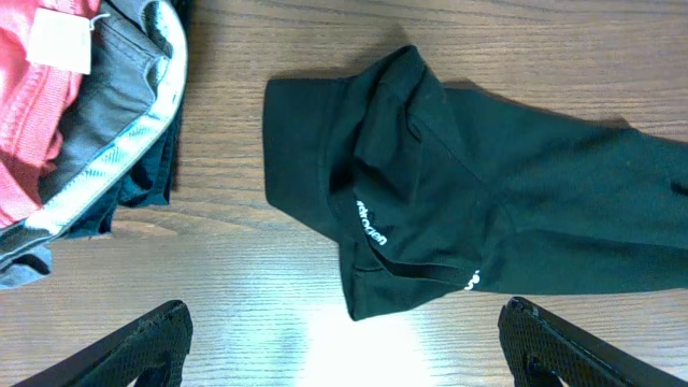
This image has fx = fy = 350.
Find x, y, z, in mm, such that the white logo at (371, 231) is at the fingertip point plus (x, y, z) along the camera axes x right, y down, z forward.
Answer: (21, -3, 188)
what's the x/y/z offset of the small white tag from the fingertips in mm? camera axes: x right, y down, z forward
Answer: (-175, -122, 115)
